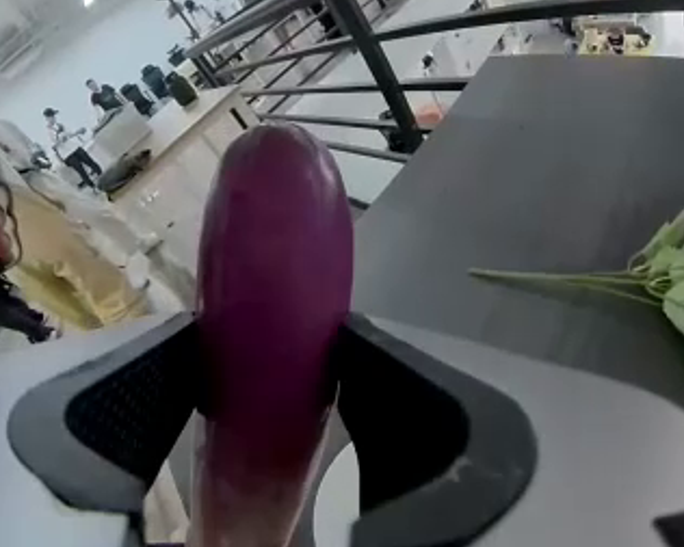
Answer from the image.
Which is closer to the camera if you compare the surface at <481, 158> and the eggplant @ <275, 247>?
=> I'd say the eggplant @ <275, 247>.
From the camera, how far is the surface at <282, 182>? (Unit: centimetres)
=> It's roughly 9 cm from the lens.
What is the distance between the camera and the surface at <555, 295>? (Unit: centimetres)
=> It's about 29 cm away.
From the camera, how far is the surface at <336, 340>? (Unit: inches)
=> It's 4 in away.
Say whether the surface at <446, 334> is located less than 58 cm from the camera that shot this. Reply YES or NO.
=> YES.
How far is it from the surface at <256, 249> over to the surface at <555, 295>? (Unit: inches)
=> About 12 in, straight-line.
